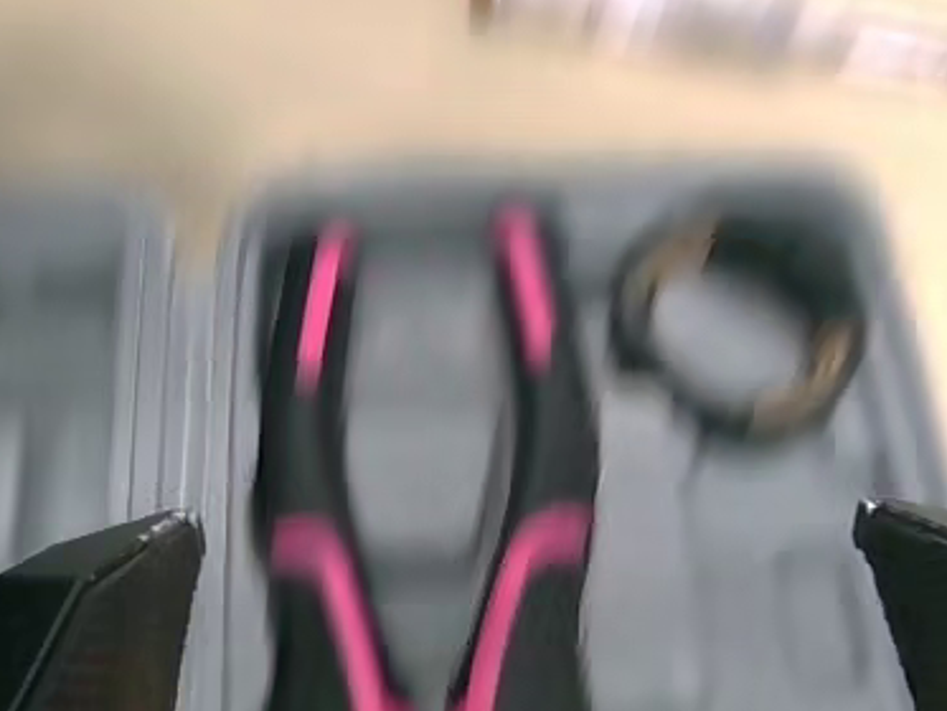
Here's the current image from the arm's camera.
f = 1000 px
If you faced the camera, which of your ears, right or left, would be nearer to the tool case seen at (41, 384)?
right
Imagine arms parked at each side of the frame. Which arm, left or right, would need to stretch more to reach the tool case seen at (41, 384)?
right
